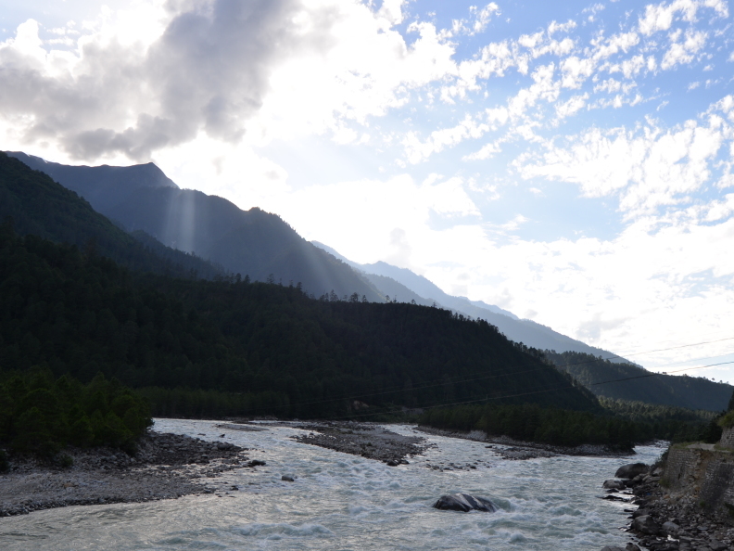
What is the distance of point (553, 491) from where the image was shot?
130 ft

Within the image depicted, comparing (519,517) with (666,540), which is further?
(519,517)

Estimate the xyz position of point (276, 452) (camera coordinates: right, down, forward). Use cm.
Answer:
(-882, 1729, 4977)

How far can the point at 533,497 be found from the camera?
118 ft

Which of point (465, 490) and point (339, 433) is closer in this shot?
point (465, 490)

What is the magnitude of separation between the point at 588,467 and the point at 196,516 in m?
51.4

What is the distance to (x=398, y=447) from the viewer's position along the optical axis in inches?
2626

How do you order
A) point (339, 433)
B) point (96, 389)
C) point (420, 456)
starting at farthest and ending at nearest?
point (339, 433) > point (420, 456) > point (96, 389)

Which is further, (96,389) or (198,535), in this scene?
(96,389)

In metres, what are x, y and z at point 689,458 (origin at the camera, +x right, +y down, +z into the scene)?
(22.14, 12.57, 34.60)

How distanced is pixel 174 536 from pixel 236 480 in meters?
13.6

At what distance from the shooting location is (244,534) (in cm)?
2255

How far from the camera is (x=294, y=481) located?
117 ft

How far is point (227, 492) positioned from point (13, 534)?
40.4 ft

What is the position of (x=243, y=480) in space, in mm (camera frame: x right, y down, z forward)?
(-8387, 13947, 34526)

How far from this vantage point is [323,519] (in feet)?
85.8

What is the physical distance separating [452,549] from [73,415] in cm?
2990

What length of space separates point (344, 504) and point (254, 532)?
8399 mm

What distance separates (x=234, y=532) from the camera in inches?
892

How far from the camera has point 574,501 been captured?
1404 inches

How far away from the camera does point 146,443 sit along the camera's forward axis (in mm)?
43976

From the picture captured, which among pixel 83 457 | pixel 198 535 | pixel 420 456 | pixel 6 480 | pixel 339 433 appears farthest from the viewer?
pixel 339 433

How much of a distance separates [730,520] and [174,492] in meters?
29.7
